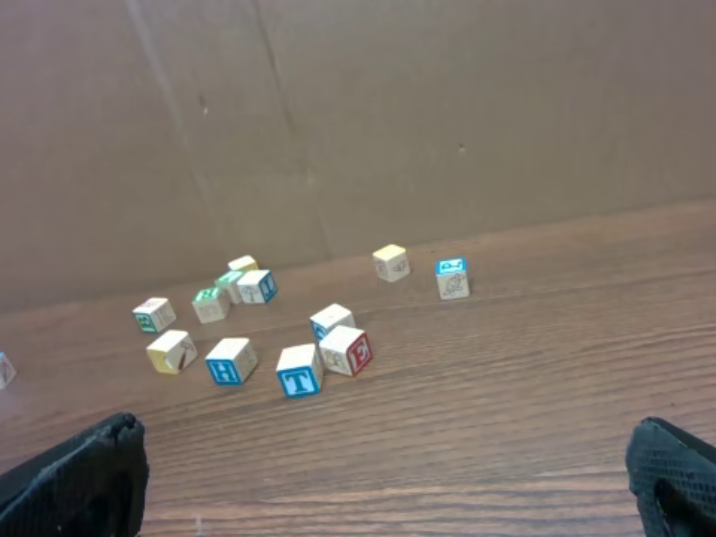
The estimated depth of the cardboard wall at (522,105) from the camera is 540 mm.
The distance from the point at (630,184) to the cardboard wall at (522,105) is 167 mm.
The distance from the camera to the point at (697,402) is 298 mm.
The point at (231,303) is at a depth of 604 mm.
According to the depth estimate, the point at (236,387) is 449 mm from the camera.
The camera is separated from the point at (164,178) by 651 mm.
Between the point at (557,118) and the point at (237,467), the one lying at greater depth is the point at (557,118).
